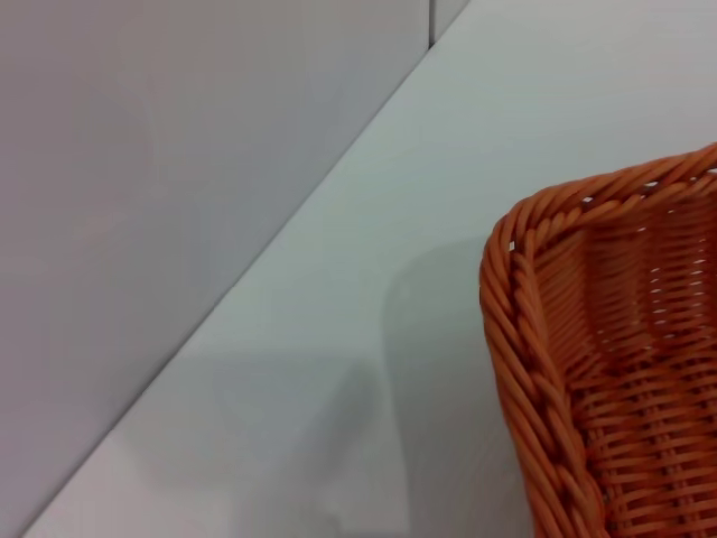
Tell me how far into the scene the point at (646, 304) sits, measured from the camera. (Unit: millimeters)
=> 274 millimeters
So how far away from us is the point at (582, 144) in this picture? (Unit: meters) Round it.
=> 0.35 meters
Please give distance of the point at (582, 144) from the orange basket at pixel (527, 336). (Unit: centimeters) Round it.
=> 18 centimeters
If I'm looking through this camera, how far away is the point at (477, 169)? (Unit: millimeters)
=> 352 millimeters
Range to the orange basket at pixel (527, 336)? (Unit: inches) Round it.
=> 8 inches
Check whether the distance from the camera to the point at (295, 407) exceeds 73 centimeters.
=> No
